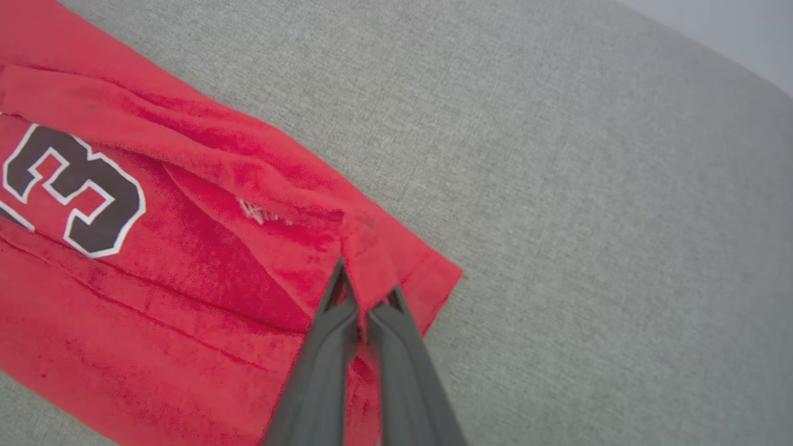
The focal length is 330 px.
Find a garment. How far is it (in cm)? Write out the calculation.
Position in the image: (132, 261)
Edges: (34, 390), (216, 103)
Span in pixels = sqrt((216 - 34)^2 + (390 - 103)^2) = 340 px
Physical span: about 15.7 cm
Distance = focal length * physical span / span in pixels = 330 * 15.7 / 340 = 15.2 cm
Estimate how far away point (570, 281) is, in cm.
16.9
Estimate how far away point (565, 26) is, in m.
0.224
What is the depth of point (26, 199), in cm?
15.8
